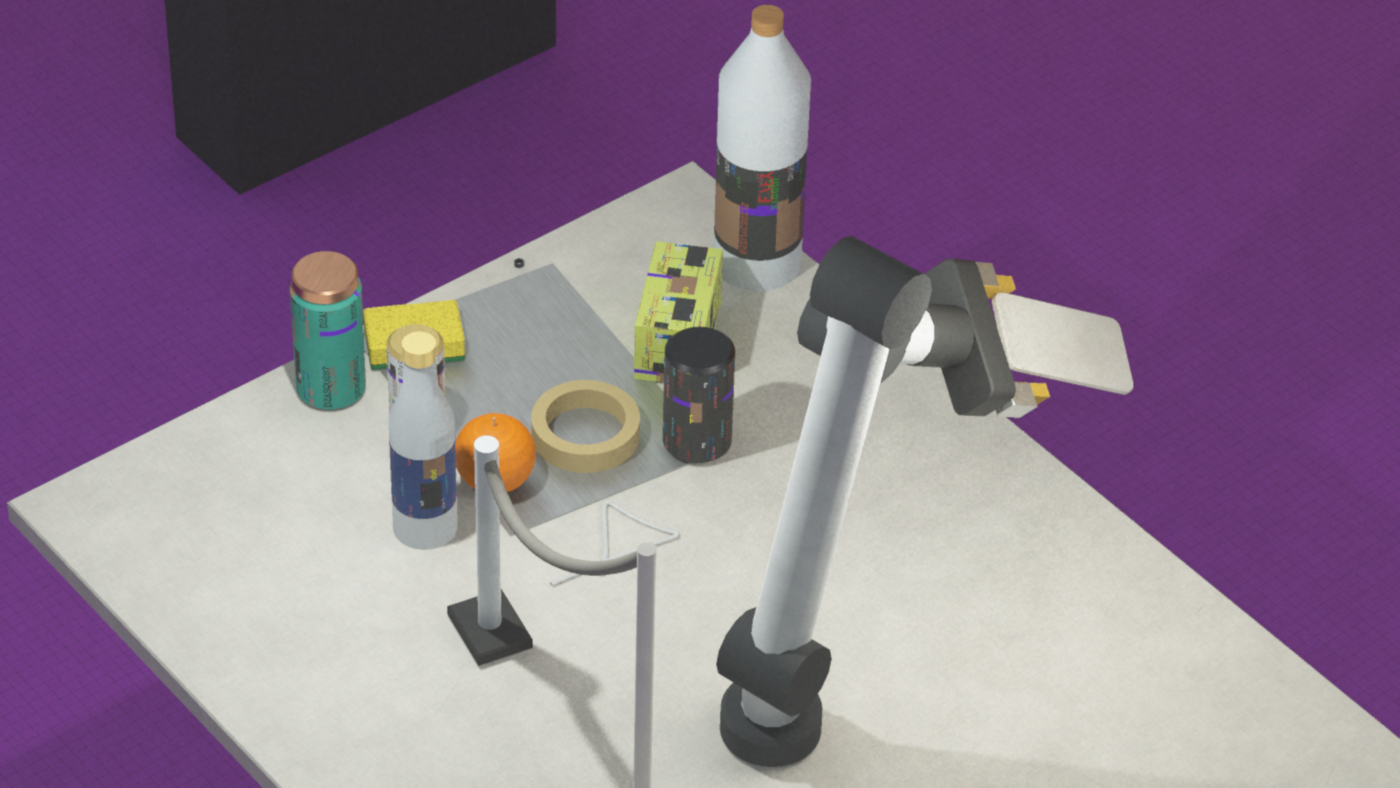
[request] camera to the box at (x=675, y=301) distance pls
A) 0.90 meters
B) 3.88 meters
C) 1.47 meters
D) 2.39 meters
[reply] B) 3.88 meters
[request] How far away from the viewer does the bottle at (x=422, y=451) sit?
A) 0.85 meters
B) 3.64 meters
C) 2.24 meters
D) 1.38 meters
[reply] B) 3.64 meters
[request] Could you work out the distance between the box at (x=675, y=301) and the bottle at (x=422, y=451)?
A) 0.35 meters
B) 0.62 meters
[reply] A) 0.35 meters
